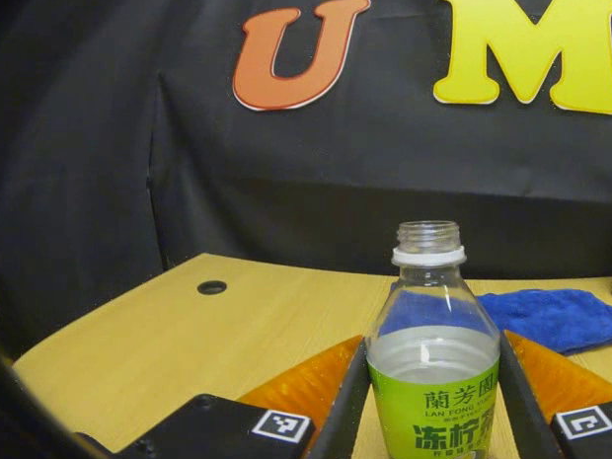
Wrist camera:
Quick one: depth of the spot at (454, 105)? Reply in plain English.

The spot at (454, 105) has a depth from the camera of 40.0 centimetres.

Relative to the camera, is the spot at (372, 68) nearer than the spot at (344, 421)? Return a boolean.

False

Which is farther out, the spot at (263, 342) or the spot at (294, 298)? Reply in plain English.

In terms of distance to the camera, between the spot at (263, 342) and the spot at (294, 298) the larger belongs to the spot at (294, 298).

depth from camera for the spot at (527, 10)
Reply in plain English.

The distance from the camera to the spot at (527, 10) is 29.1 centimetres.

